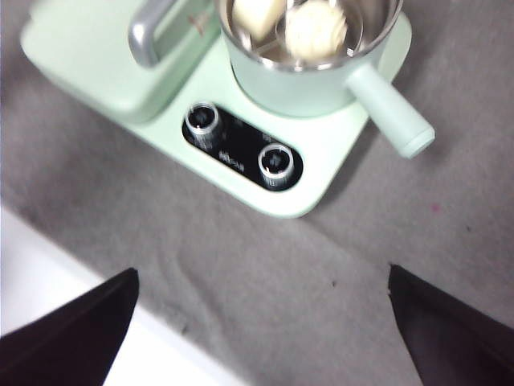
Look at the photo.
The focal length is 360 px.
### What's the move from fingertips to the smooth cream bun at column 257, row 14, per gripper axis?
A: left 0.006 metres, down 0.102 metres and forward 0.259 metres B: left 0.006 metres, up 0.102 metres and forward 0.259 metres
B: left 0.006 metres, up 0.102 metres and forward 0.259 metres

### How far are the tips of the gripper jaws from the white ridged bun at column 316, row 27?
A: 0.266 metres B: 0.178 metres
A: 0.266 metres

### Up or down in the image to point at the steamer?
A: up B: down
A: up

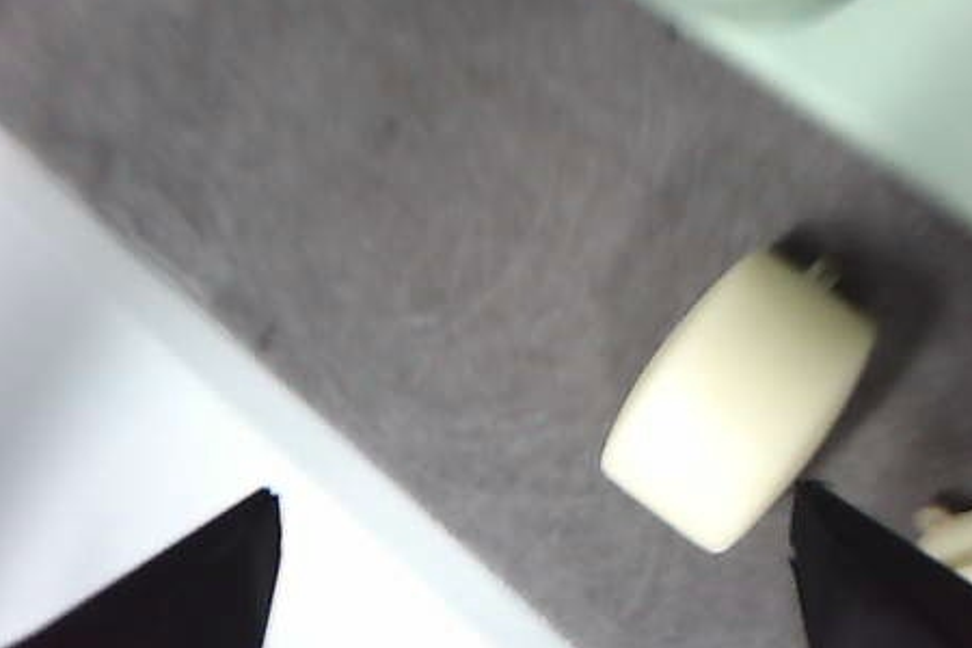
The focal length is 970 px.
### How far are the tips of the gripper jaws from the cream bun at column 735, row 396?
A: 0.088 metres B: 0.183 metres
A: 0.088 metres

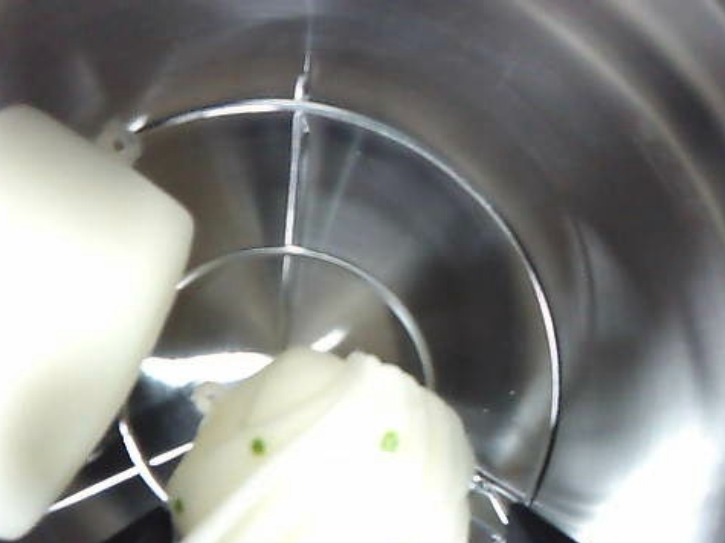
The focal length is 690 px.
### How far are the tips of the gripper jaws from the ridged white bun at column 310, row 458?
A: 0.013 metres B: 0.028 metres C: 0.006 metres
B: 0.028 metres

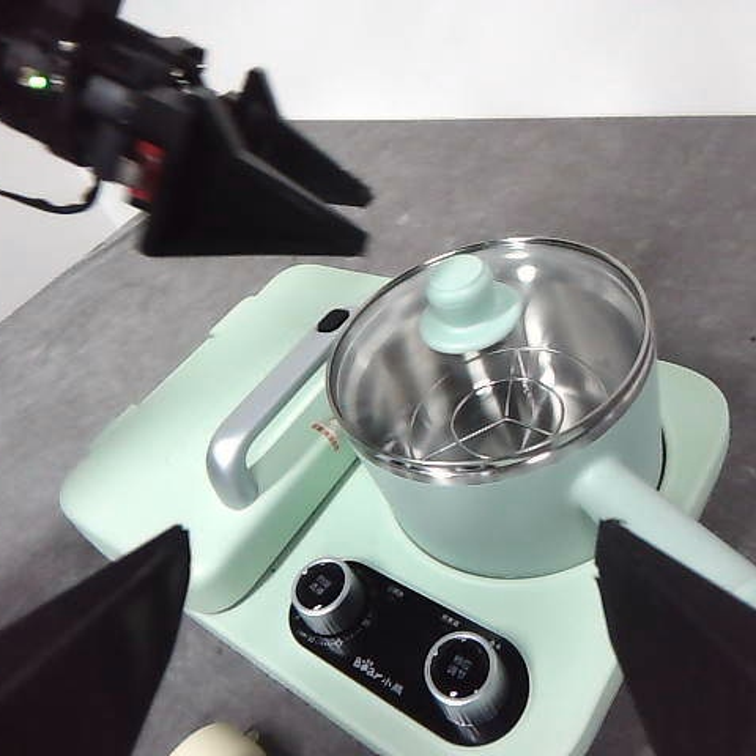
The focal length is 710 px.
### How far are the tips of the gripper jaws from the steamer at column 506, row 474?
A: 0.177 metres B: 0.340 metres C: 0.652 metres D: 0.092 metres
A: 0.177 metres

